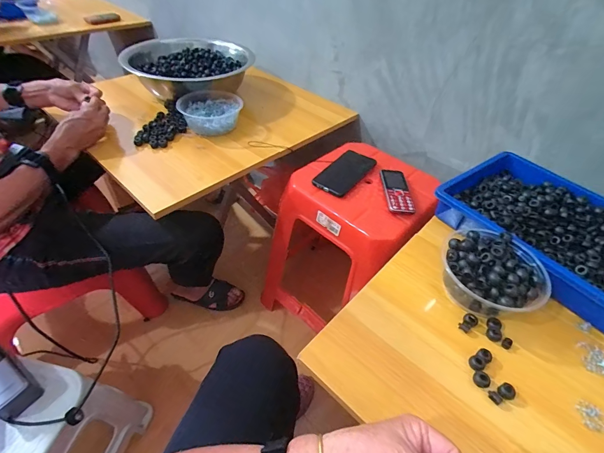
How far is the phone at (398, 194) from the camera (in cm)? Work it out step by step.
Edges: (392, 170), (403, 214)
Physical size across the line of sight ~ 9.2 cm
Apparent size = sqrt((403 - 392)**2 + (214 - 170)**2) = 45 px
Focal length ~ 320 px
Distance from the camera = focal length * physical size / apparent size = 320 * 9.2 / 45 = 65.4 cm
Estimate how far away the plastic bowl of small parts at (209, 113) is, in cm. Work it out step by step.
Edges: (175, 107), (243, 107)
Physical size across the line of sight ~ 15.7 cm
Apparent size = 243 - 175 = 68 px
Distance from the camera = focal length * physical size / apparent size = 320 * 15.7 / 68 = 73.9 cm
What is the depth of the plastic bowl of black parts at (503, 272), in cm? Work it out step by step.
Edges: (442, 275), (549, 276)
Physical size across the line of sight ~ 14.8 cm
Apparent size = sqrt((549 - 442)**2 + (276 - 275)**2) = 107 px
Distance from the camera = focal length * physical size / apparent size = 320 * 14.8 / 107 = 44.3 cm
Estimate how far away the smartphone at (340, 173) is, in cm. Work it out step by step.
Edges: (324, 191), (363, 155)
Physical size across the line of sight ~ 11.6 cm
Apparent size = sqrt((363 - 324)**2 + (191 - 155)**2) = 53 px
Distance from the camera = focal length * physical size / apparent size = 320 * 11.6 / 53 = 70.0 cm
